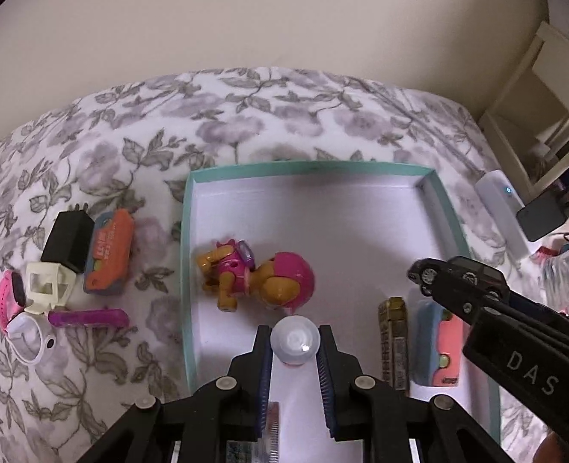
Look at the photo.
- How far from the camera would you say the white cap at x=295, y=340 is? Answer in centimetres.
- Approx. 9.4 centimeters
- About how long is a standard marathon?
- A standard marathon is about 42.2 kilometres, or 26.2 miles, long.
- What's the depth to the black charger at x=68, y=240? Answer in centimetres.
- Approx. 16.9 centimeters
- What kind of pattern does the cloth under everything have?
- The cloth has a floral pattern of flowers and leaves in muted greyish tones on a pale background.
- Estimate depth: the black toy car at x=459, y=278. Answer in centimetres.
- Approx. 11.9 centimeters
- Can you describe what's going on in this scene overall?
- A dark gripper reaches over a shallow white tray with a teal rim, which holds several small items, including a magenta and brown toy-like object. The tray sits on a flower-patterned cloth, and more small colourful items are scattered to its left. A plain pale wall is in the background.
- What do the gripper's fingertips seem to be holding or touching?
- A small, round white object.
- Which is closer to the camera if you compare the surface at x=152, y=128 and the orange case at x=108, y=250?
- The orange case at x=108, y=250
